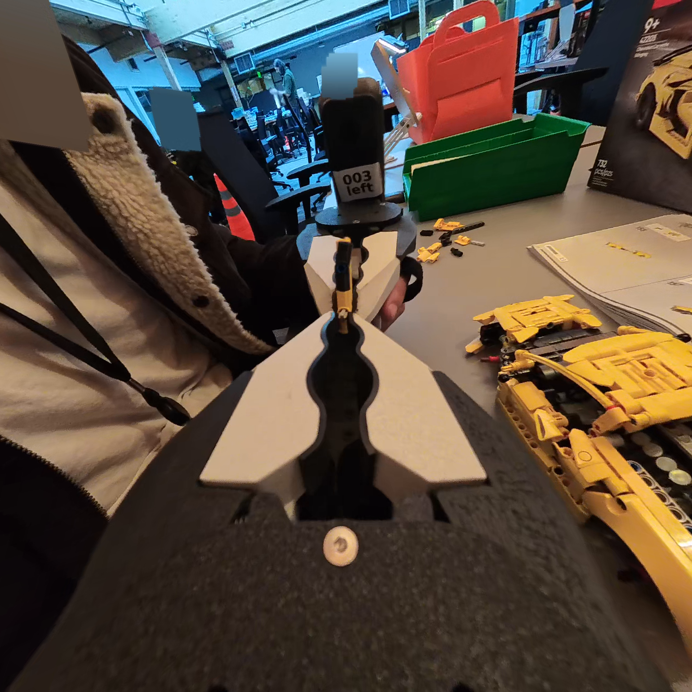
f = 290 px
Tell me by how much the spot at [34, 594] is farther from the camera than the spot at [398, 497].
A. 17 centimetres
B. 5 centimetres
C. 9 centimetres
C.
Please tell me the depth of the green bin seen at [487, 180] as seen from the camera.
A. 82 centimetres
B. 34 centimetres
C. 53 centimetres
C.
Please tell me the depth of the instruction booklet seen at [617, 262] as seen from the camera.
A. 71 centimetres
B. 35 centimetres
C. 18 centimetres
B.
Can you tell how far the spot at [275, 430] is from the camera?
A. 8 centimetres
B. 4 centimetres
A.
